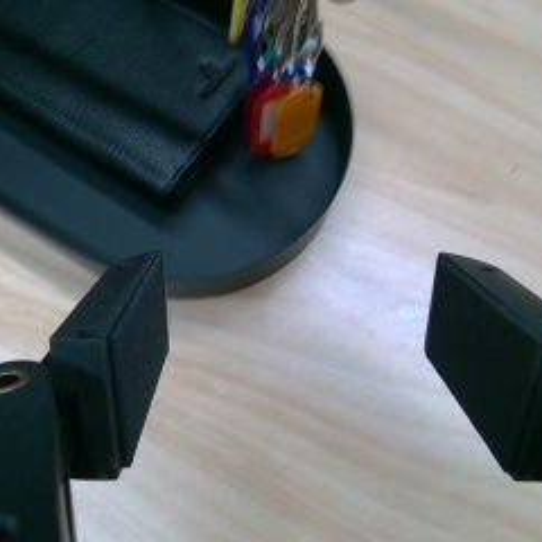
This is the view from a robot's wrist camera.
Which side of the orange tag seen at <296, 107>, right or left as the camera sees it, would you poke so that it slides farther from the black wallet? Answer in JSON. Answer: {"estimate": "left"}
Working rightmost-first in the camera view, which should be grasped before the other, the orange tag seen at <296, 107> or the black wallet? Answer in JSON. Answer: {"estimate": "the orange tag"}
